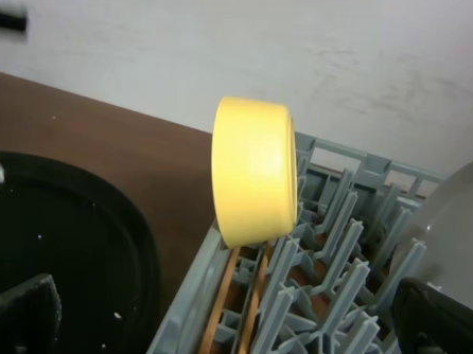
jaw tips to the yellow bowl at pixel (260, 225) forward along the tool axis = 10.9 centimeters.
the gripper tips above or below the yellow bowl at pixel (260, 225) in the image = Below.
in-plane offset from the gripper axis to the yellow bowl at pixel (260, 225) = Right: 2.4 centimeters / down: 5.1 centimeters.
